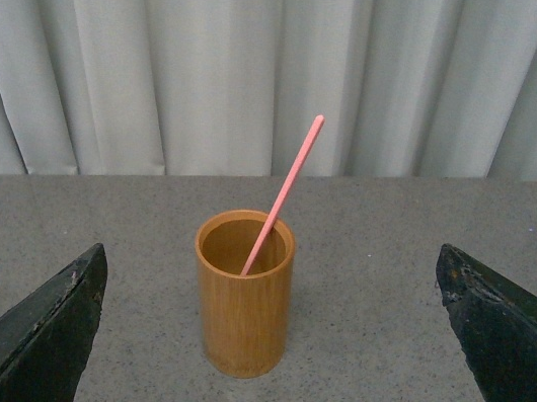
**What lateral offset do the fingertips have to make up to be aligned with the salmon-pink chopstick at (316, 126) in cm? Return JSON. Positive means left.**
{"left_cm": -6.0}

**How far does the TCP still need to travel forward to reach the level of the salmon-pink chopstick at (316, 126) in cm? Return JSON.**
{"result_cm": 21.7}

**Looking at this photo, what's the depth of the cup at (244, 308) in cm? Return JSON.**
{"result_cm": 30.8}

